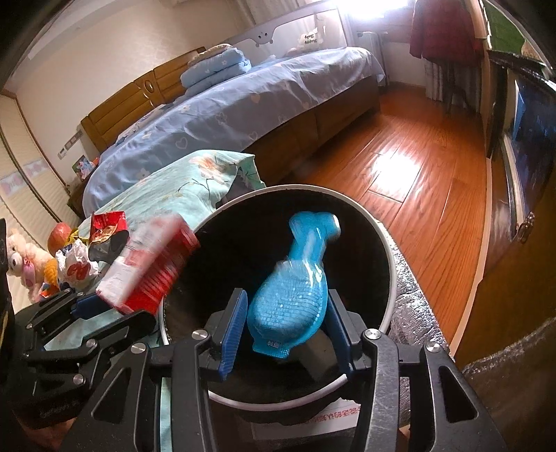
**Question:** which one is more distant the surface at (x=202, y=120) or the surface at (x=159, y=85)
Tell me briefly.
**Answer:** The surface at (x=159, y=85) is the farther one.

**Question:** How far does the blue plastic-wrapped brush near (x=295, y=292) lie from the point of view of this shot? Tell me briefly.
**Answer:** 10.9 centimetres or so.

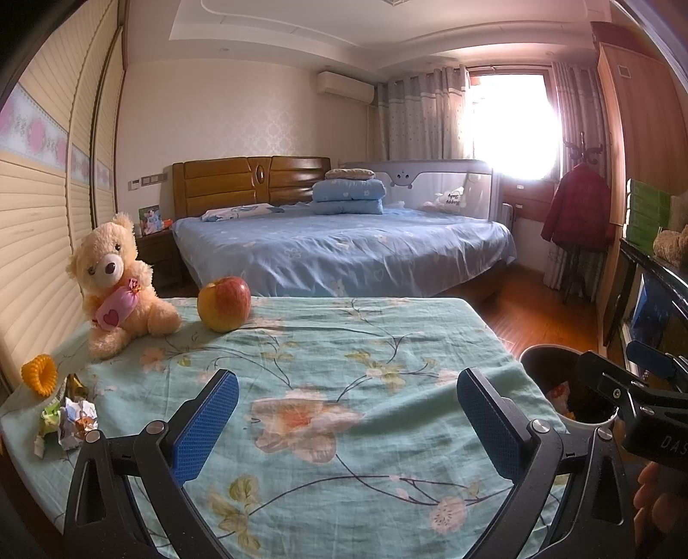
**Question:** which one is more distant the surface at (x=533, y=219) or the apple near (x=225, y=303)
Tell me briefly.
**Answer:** The surface at (x=533, y=219) is the farther one.

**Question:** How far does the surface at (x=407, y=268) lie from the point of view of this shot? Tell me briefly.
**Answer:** 81.8 centimetres or so.

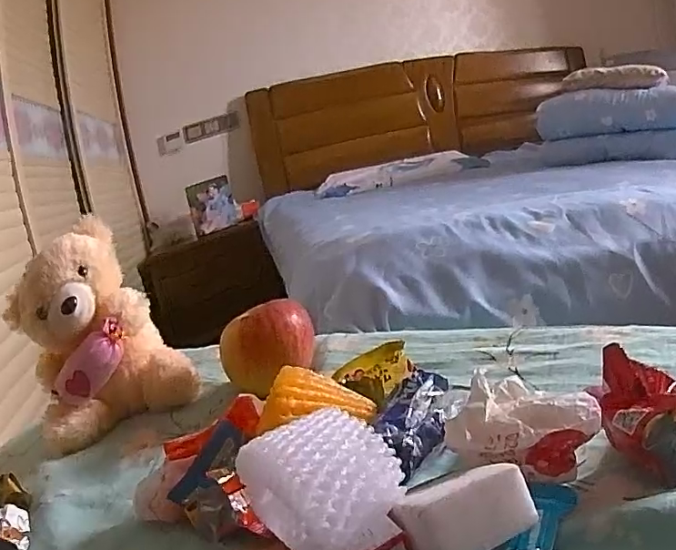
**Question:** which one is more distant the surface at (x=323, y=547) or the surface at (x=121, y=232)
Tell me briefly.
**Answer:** The surface at (x=121, y=232) is the farther one.

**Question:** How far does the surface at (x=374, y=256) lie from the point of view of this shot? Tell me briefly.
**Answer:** 70.9 centimetres or so.

